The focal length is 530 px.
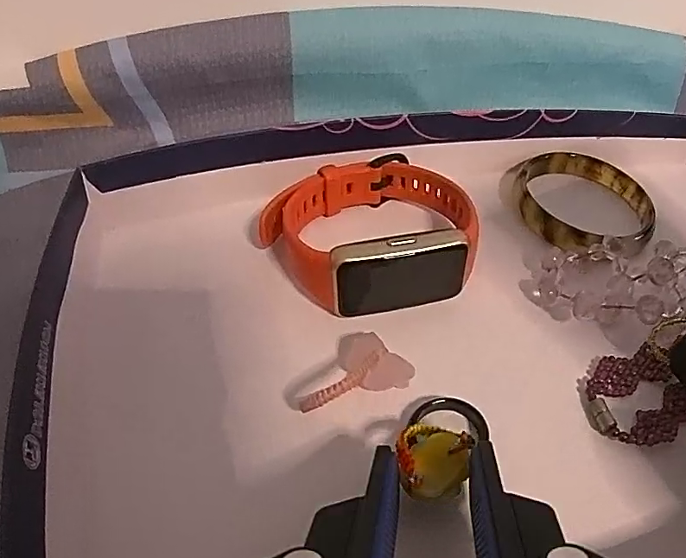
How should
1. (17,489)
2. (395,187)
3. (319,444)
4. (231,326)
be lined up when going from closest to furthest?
(17,489)
(319,444)
(231,326)
(395,187)

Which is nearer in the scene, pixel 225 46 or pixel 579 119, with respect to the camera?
pixel 579 119

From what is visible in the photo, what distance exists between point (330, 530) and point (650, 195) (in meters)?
0.21

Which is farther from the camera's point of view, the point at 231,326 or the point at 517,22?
the point at 517,22

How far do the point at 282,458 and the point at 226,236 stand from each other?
89mm

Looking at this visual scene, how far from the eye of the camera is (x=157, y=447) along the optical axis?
136 mm

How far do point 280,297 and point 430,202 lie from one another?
0.07m

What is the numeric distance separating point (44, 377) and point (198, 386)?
0.151ft

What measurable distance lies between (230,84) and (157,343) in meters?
0.15

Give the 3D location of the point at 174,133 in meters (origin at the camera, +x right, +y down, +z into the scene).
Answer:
(-0.092, -0.078, 0.269)

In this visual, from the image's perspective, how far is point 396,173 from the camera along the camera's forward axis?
0.646ft

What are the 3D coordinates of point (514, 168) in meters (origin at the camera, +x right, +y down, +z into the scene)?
(0.072, -0.048, 0.215)

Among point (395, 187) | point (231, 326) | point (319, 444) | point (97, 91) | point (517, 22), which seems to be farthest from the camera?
point (517, 22)

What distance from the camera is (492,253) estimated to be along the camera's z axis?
7.28 inches

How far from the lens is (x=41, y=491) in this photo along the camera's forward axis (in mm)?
108

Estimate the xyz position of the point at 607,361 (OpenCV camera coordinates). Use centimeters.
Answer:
(8.2, 2.5, 14.9)

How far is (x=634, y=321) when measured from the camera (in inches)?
6.36

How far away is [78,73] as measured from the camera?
0.23 metres

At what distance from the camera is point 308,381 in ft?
0.49

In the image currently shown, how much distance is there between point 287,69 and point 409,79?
64 millimetres

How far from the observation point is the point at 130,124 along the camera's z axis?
26.1 cm

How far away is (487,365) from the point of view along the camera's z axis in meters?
0.15

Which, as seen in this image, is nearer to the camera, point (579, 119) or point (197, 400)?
point (197, 400)
